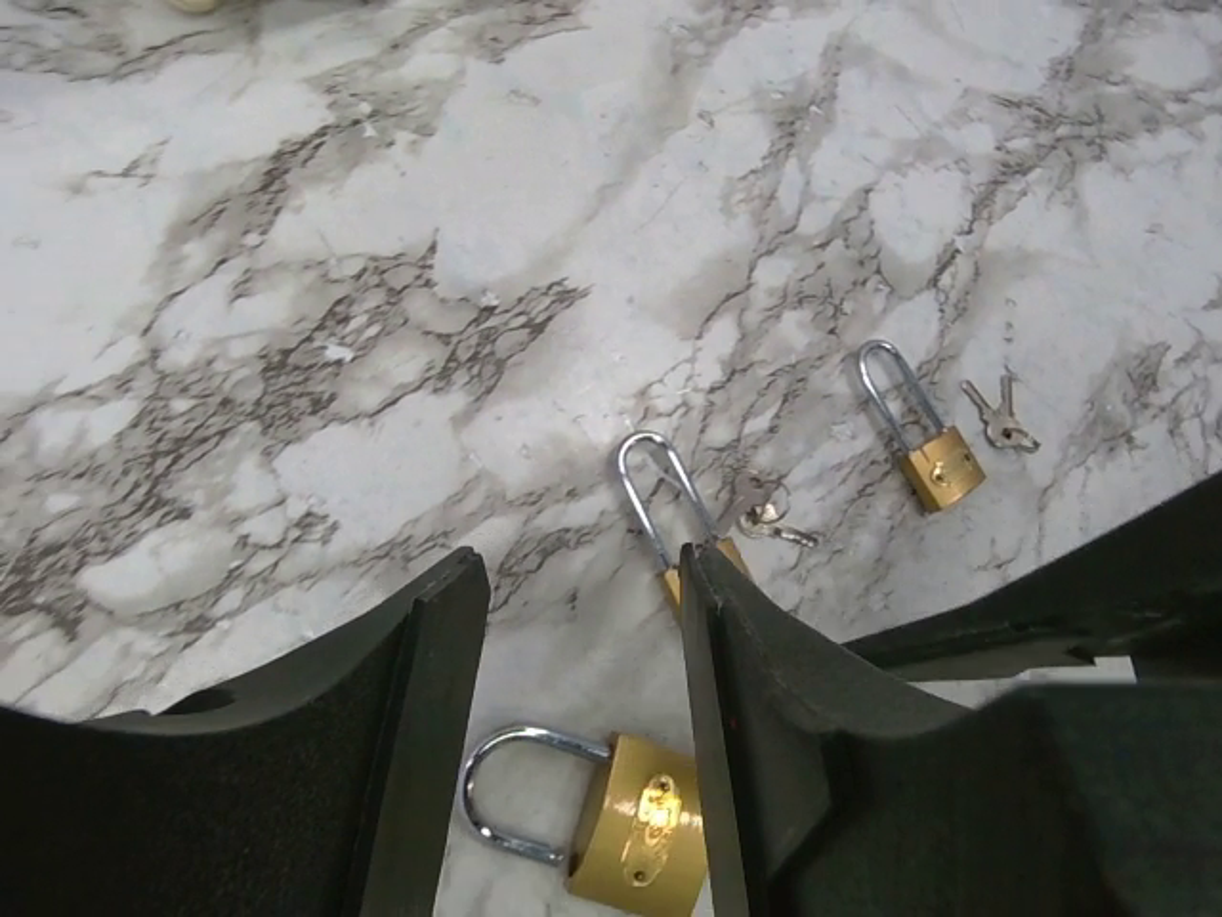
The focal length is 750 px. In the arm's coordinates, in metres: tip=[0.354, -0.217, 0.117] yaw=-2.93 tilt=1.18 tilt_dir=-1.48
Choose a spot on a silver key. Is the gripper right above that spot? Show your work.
Silver key: at (1003, 430)
Going straight down, the gripper lands at: (500, 612)
Offset right in the picture ~ 0.215 m
Offset up in the picture ~ 0.084 m
Picture right, in the arm's axes = (cos(yaw), sin(yaw)) = (cos(-2.93), sin(-2.93)) = (-0.978, -0.210)
Picture up, in the arm's axes = (-sin(yaw), cos(yaw)) = (0.210, -0.978)
Move = offset right * picture right + offset up * picture up = 0.215 * (-0.978, -0.210) + 0.084 * (0.210, -0.978) = (-0.193, -0.127) m
Goal = tip + move = (0.354, -0.217) + (-0.193, -0.127) = (0.161, -0.344) m
Length of the move = sqrt((-0.193)**2 + (-0.127)**2) = 0.231 m
Lined up (within 0.02 m)? 0.231 >= 0.02, so no
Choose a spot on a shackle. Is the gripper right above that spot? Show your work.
Shackle: at (888, 348)
Going straight down, the gripper lands at: (500, 612)
Offset right in the picture ~ 0.156 m
Offset up in the picture ~ 0.112 m
Picture right, in the arm's axes = (cos(yaw), sin(yaw)) = (cos(-2.93), sin(-2.93)) = (-0.978, -0.210)
Picture up, in the arm's axes = (-sin(yaw), cos(yaw)) = (0.210, -0.978)
Move = offset right * picture right + offset up * picture up = 0.156 * (-0.978, -0.210) + 0.112 * (0.210, -0.978) = (-0.129, -0.142) m
Goal = tip + move = (0.354, -0.217) + (-0.129, -0.142) = (0.225, -0.359) m
Length of the move = sqrt((-0.129)**2 + (-0.142)**2) = 0.192 m
Lined up (within 0.02 m)? 0.192 >= 0.02, so no
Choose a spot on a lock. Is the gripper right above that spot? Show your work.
Lock: at (659, 440)
Going straight down, the gripper lands at: (500, 612)
Offset right in the picture ~ 0.054 m
Offset up in the picture ~ 0.062 m
Picture right, in the arm's axes = (cos(yaw), sin(yaw)) = (cos(-2.93), sin(-2.93)) = (-0.978, -0.210)
Picture up, in the arm's axes = (-sin(yaw), cos(yaw)) = (0.210, -0.978)
Move = offset right * picture right + offset up * picture up = 0.054 * (-0.978, -0.210) + 0.062 * (0.210, -0.978) = (-0.040, -0.072) m
Goal = tip + move = (0.354, -0.217) + (-0.040, -0.072) = (0.314, -0.289) m
Length of the move = sqrt((-0.040)**2 + (-0.072)**2) = 0.082 m
Lined up (within 0.02 m)? 0.082 >= 0.02, so no
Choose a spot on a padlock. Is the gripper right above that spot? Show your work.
Padlock: at (944, 472)
Going straight down, the gripper lands at: (500, 612)
Offset right in the picture ~ 0.173 m
Offset up in the picture ~ 0.059 m
Picture right, in the arm's axes = (cos(yaw), sin(yaw)) = (cos(-2.93), sin(-2.93)) = (-0.978, -0.210)
Picture up, in the arm's axes = (-sin(yaw), cos(yaw)) = (0.210, -0.978)
Move = offset right * picture right + offset up * picture up = 0.173 * (-0.978, -0.210) + 0.059 * (0.210, -0.978) = (-0.157, -0.094) m
Goal = tip + move = (0.354, -0.217) + (-0.157, -0.094) = (0.197, -0.311) m
Length of the move = sqrt((-0.157)**2 + (-0.094)**2) = 0.183 m
Lined up (within 0.02 m)? 0.183 >= 0.02, so no
